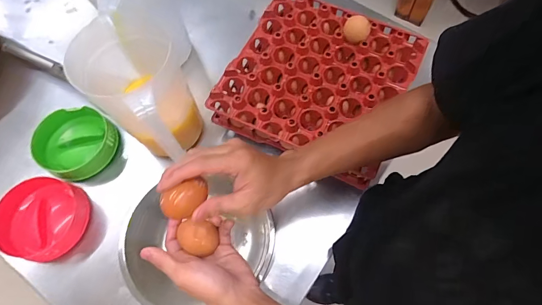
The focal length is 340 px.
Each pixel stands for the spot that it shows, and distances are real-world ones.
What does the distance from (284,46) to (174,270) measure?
1.294 feet

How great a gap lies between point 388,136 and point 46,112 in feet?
2.07

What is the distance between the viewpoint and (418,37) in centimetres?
57.8

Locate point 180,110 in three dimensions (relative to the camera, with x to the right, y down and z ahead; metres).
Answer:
(-0.137, -0.064, 0.526)

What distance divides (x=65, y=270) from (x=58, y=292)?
0.03 metres

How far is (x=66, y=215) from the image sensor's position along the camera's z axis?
588 millimetres

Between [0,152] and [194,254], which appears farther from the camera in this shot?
[0,152]

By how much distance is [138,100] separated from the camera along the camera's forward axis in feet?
1.36

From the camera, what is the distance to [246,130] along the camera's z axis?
570mm

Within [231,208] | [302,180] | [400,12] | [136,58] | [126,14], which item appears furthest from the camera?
[400,12]

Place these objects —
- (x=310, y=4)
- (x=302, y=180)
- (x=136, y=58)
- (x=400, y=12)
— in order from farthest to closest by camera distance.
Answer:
(x=400, y=12)
(x=310, y=4)
(x=136, y=58)
(x=302, y=180)

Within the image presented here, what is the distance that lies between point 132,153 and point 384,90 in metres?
0.47

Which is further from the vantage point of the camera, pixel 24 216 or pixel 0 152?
pixel 0 152

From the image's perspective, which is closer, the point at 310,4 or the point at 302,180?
the point at 302,180

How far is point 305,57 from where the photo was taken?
1.905ft

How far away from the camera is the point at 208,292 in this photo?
0.36 meters

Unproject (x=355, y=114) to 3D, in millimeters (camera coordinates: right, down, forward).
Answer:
(140, -64, 555)

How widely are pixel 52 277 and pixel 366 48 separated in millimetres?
613

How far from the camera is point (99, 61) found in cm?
62.6

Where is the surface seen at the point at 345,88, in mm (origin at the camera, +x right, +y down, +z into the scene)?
(120, -103, 543)

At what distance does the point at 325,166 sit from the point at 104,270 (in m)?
0.39

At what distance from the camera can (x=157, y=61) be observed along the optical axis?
0.54 metres

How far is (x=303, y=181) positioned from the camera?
0.39 metres
